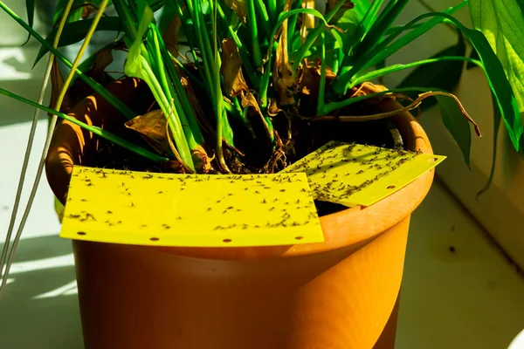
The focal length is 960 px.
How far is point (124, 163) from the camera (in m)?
0.661
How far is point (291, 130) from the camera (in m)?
0.677
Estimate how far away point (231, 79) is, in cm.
62.4
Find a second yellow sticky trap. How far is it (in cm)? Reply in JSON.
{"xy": [360, 171], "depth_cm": 60.0}
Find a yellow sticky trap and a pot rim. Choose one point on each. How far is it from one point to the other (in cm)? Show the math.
Yellow sticky trap: pixel (189, 208), depth ≈ 54.8 cm
Pot rim: pixel (334, 222), depth ≈ 54.8 cm
Offset across the image ≈ 8.3 cm
Depth offset = 54.8 − 54.8 = 0.0 cm
Total distance = √(offset across the image² + depth offset²) = √(8.3² + 0.0²) = 8.3 cm
